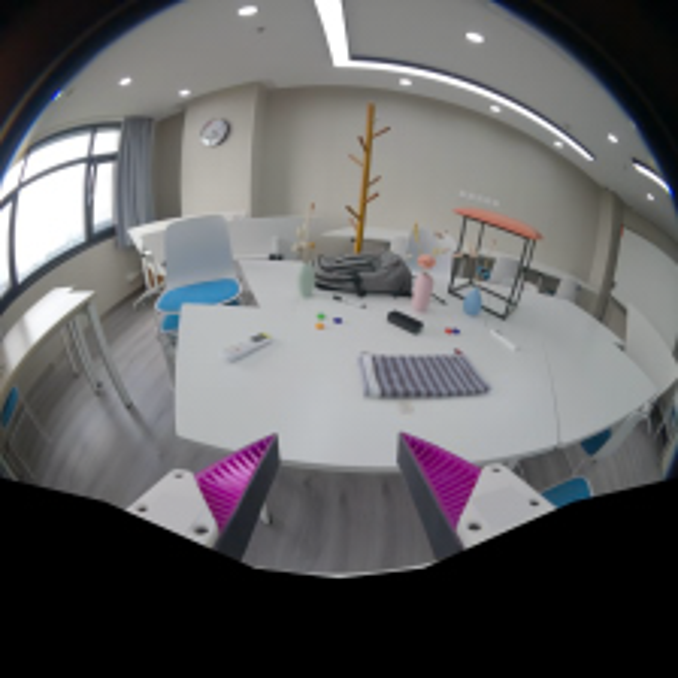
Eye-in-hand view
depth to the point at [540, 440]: 0.485 m.
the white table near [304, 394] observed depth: 0.613 m.
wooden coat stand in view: Y.
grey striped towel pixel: [422, 373]
